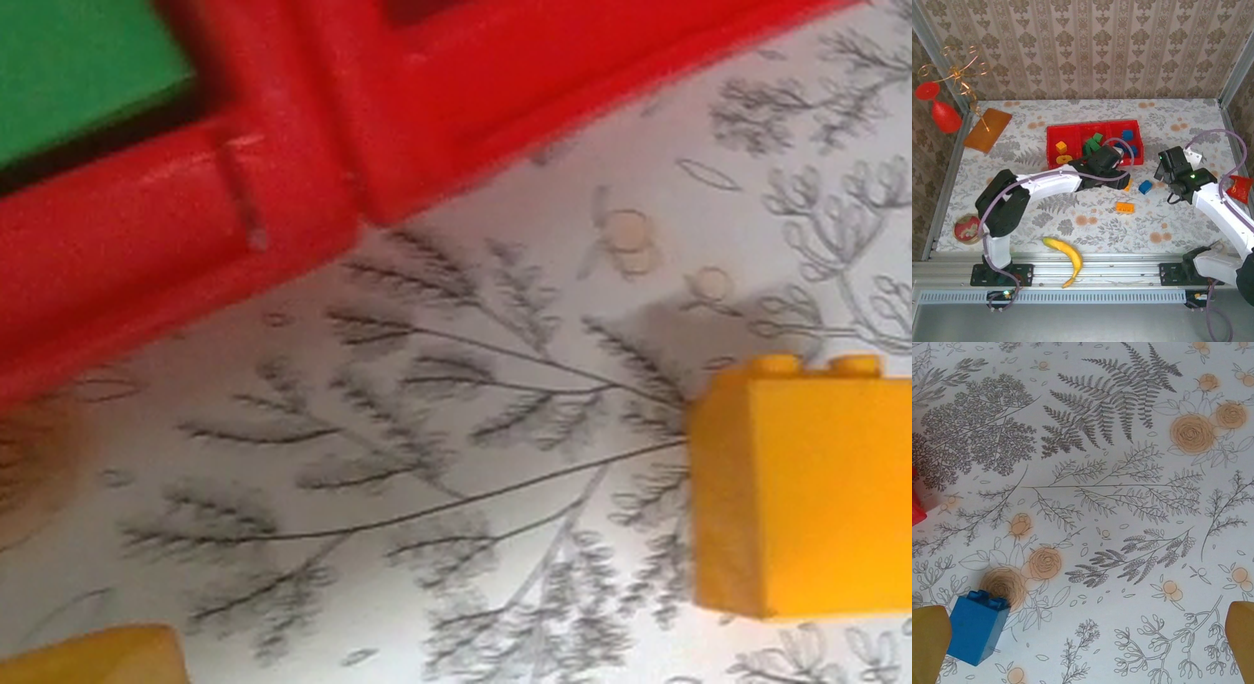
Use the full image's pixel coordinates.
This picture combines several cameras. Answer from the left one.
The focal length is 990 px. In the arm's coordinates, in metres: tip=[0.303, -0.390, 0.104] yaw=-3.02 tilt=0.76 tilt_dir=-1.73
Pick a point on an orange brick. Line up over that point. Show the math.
Orange brick: pixel (811, 488)
Going straight down, the gripper lands at: (457, 628)
Offset right in the image ≈ 0.052 m
Offset up in the image ≈ 0.022 m
Image right, in the arm's axes = (cos(yaw), sin(yaw)) = (cos(-3.02), sin(-3.02)) = (-0.993, -0.121)
Image up, in the arm's axes = (-sin(yaw), cos(yaw)) = (0.121, -0.993)
Move = offset right · image right + offset up · image up = 0.052 · (-0.993, -0.121) + 0.022 · (0.121, -0.993) = (-0.049, -0.028) m
Target = tip + move = (0.303, -0.390) + (-0.049, -0.028) = (0.254, -0.418) m
Distance to move = √((-0.049)² + (-0.028)²) = 0.056 m
Lined up before moving (within 0.02 m)? 0.056 ≥ 0.02, so no
